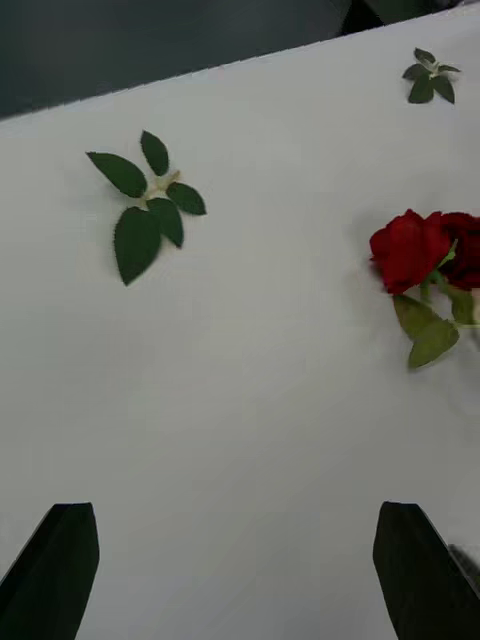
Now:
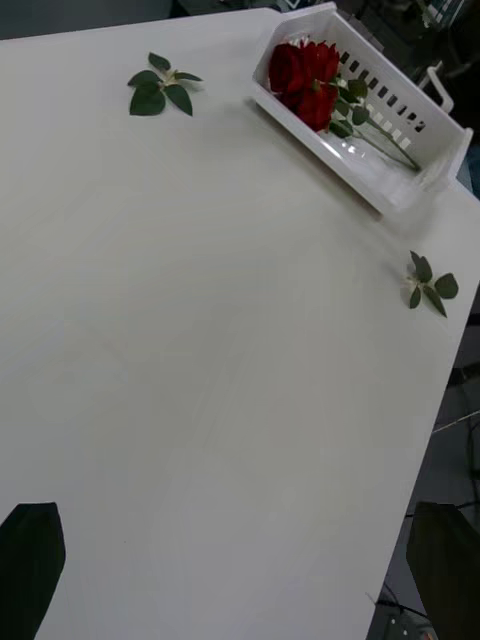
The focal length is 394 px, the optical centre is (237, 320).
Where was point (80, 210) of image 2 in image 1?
[388, 180]
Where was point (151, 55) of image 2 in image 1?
[417, 50]
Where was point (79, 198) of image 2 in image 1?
[385, 170]
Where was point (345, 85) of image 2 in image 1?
out of view
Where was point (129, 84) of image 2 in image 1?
[405, 76]
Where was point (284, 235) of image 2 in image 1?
out of view
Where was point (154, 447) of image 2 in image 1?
[463, 370]
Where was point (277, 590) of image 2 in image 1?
out of view
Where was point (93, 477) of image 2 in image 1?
[426, 381]
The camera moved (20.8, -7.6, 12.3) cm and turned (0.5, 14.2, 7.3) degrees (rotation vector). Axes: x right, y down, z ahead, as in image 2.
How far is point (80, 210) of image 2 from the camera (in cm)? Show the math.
Match in image 1: (388, 180)
Lens distortion: small
With the camera's turn undone = (388, 180) rotated by (-0.5, -14.2, -7.3) degrees = (266, 180)
Disparity in x = 266 - 80 = 186 px
Pixels from centre = 266 - 237 = 29 px
Depth = (focal length * move right - pixels from centre * move ahead) / disparity = (394 * 20.8 - 29 * 12.3) / 186 = (8195.2 - 356.7) / 186 = 7838.5 / 186 = 42.1 cm
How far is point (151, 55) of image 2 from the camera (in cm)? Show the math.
Match in image 1: (417, 50)
Lens distortion: too large to triangulate
Depth ≈ 59.8 cm
